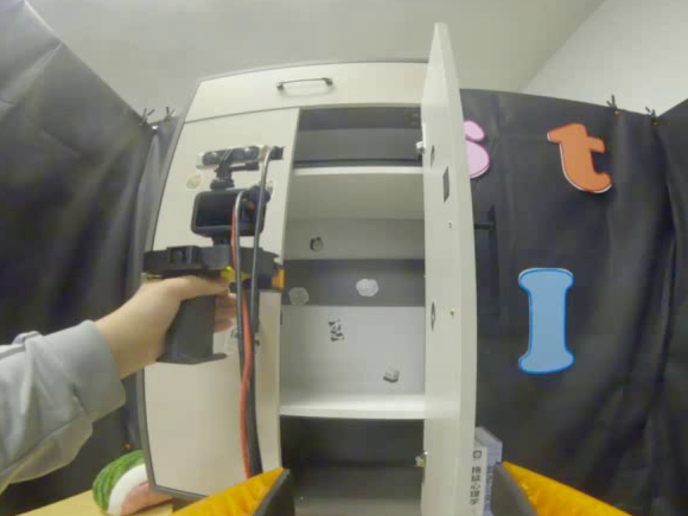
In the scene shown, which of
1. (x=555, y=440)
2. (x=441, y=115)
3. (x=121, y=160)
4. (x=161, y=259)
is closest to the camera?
(x=161, y=259)

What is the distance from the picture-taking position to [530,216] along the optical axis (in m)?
0.952

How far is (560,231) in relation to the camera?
924mm

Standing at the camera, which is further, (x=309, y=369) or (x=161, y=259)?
(x=309, y=369)

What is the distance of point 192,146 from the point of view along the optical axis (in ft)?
2.285

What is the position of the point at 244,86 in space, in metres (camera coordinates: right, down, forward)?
(-0.222, -0.430, 0.736)

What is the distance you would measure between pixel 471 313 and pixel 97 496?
2.867ft

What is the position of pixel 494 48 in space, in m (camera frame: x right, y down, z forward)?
(0.859, -1.542, 1.919)

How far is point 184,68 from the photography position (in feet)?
6.531

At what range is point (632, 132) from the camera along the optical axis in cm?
93.7

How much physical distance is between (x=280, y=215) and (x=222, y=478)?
52.4cm

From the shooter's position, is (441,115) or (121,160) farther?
(121,160)

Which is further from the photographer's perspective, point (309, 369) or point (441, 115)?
point (309, 369)

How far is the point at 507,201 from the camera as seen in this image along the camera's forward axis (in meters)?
0.977

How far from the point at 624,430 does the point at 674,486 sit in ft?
0.973

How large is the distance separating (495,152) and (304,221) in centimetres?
60.0

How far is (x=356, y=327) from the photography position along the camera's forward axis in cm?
86.2

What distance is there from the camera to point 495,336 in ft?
2.956

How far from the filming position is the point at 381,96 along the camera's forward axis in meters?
0.698

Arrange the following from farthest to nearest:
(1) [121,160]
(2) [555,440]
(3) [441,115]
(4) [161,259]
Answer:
(1) [121,160]
(2) [555,440]
(3) [441,115]
(4) [161,259]

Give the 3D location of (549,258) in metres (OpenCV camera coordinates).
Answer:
(0.546, -0.016, 0.914)

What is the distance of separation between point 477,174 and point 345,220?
0.415 meters

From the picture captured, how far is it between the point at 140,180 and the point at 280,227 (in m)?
0.778
